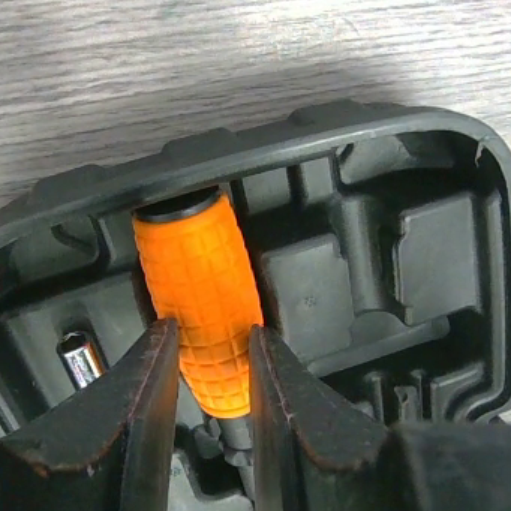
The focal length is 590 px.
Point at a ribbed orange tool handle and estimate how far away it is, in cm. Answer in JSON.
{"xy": [200, 279], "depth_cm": 13.9}
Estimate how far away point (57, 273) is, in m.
0.149
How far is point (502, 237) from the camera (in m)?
0.157
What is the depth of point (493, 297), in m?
0.167
